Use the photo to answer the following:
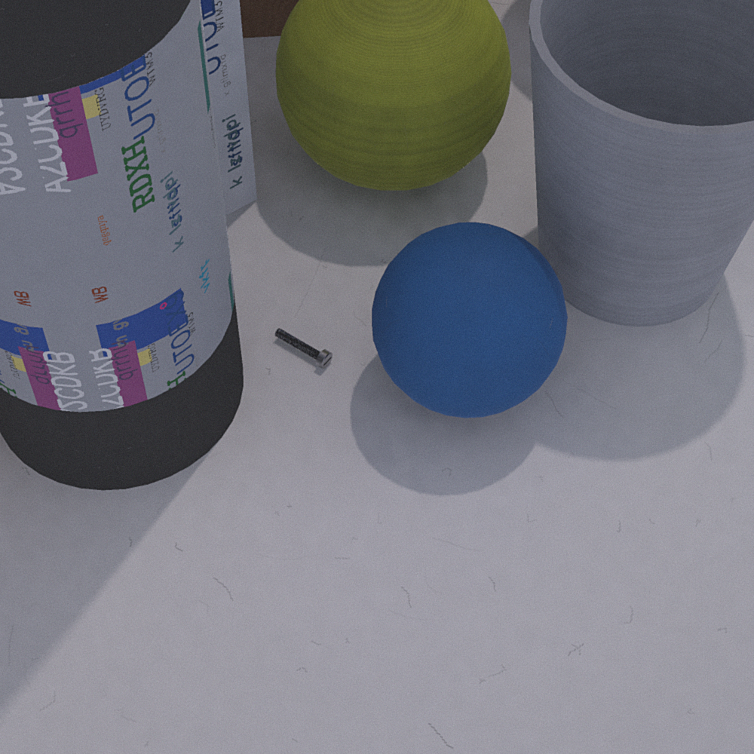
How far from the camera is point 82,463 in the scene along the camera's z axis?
38.4 centimetres

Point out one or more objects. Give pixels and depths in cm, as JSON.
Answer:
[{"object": "ball", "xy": [469, 320], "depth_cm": 36.9}]

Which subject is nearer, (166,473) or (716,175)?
(716,175)

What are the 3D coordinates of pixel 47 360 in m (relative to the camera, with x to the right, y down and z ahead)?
(-0.083, -0.004, 0.345)

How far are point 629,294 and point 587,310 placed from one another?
2.0 centimetres

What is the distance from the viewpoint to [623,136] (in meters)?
0.357

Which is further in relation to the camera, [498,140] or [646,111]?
[498,140]

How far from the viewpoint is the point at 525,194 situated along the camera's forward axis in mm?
467

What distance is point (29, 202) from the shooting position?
0.298 metres

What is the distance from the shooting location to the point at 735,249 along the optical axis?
1.371ft

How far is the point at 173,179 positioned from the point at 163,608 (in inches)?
4.88

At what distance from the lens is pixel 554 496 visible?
39.6cm

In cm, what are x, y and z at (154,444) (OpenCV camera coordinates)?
(-6.2, 1.9, 38.3)

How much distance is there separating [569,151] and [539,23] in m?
0.036

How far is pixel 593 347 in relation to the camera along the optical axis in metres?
0.428

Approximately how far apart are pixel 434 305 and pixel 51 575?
13.0 cm

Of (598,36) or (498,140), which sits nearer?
(598,36)

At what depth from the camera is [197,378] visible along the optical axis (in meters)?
0.375
